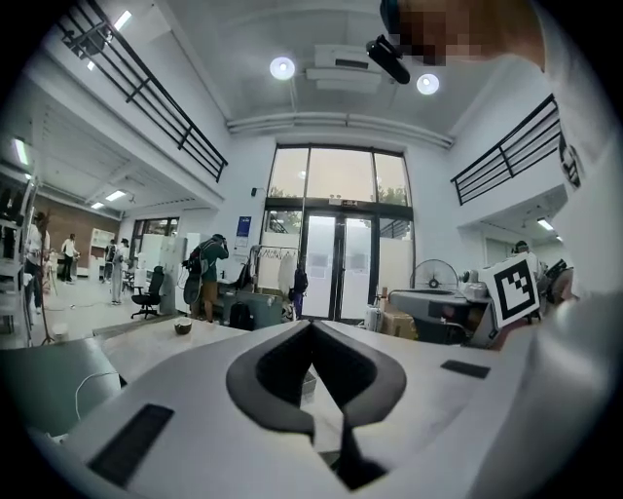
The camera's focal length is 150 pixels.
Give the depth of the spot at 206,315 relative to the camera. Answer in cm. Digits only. 201
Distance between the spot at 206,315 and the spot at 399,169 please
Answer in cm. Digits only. 544
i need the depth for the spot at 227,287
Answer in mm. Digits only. 2524
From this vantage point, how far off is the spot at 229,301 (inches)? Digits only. 91
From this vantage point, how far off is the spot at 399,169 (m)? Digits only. 3.35
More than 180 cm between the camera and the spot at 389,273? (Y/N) Y
